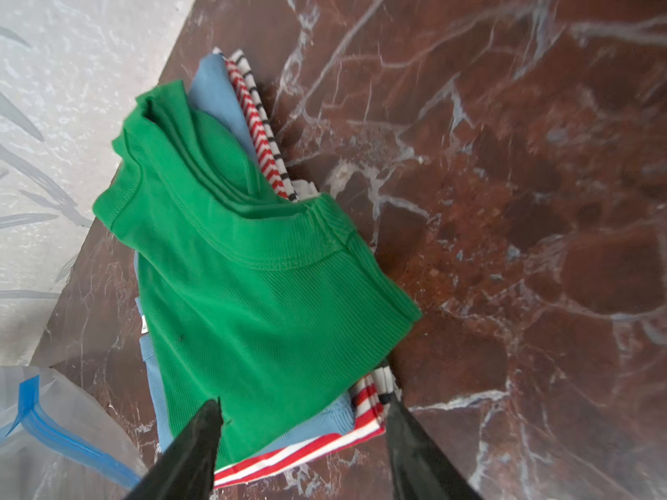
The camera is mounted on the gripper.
left/right distance from the fingertips to the blue garment @ column 212, row 96
left 71 millimetres
Does the green garment @ column 276, row 311 lie left or right of the jaws?
left
In the wrist camera, up or down from the end effector centerline, how far is the blue garment @ column 212, row 96?
up 91 millimetres
Approach-axis distance from fingertips to the green garment @ column 276, row 311, please.
53 millimetres
What's the along-axis gap between the gripper tips and the blue garment @ column 212, row 96?
188 millimetres
